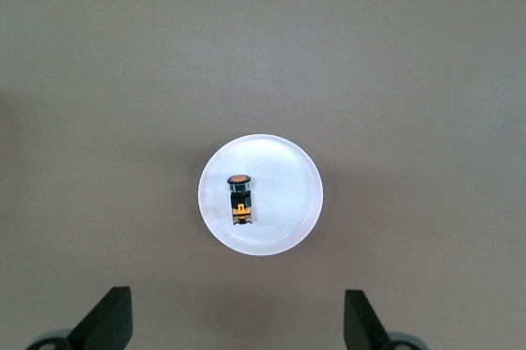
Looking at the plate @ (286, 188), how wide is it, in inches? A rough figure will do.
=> 7 inches
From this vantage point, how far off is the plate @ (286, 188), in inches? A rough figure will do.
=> 22 inches
